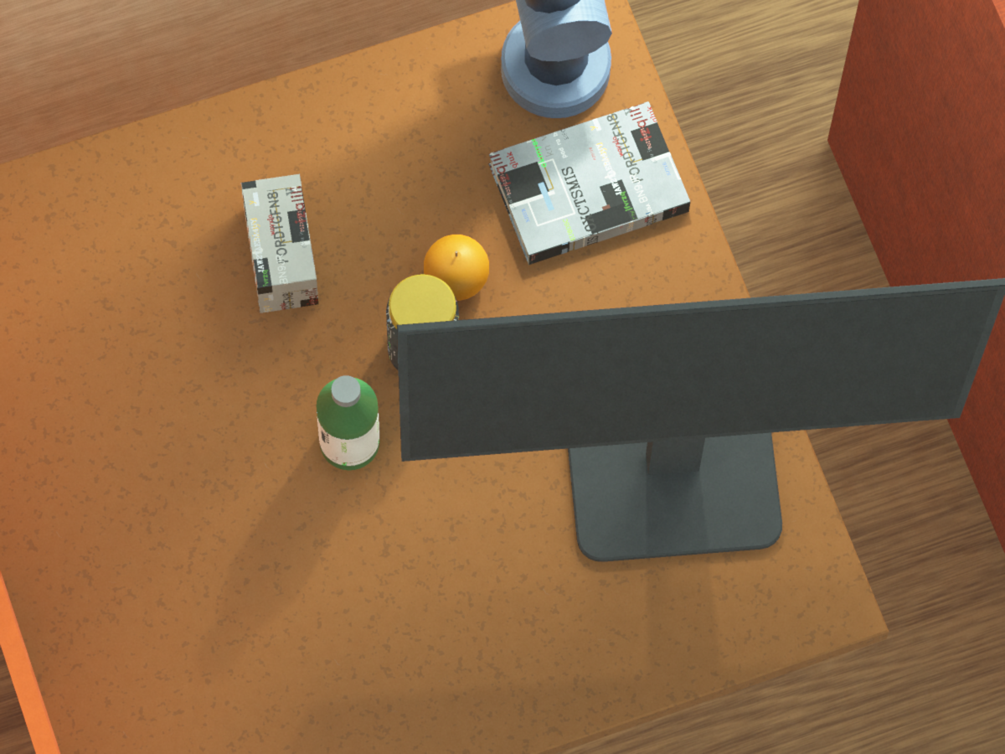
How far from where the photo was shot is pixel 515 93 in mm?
4156

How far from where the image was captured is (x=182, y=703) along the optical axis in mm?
3925

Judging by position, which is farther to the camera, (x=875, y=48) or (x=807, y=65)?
(x=807, y=65)

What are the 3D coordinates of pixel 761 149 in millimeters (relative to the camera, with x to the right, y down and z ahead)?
(343, -301, 4965)

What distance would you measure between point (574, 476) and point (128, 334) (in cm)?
51.1

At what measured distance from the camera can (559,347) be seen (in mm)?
3612

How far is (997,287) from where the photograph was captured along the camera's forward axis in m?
3.57

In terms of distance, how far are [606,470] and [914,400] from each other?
1.195ft

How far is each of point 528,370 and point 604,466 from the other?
37.6 centimetres

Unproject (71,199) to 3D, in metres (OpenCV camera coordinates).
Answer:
(-0.475, -0.195, 4.130)

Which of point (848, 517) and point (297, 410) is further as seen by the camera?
point (848, 517)

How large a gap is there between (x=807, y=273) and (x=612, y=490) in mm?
974

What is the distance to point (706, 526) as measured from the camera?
3992mm

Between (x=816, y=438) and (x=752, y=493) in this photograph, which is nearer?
(x=752, y=493)

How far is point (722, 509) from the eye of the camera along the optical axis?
4.00 m

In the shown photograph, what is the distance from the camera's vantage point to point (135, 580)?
397.2cm

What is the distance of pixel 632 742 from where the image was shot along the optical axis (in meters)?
4.67
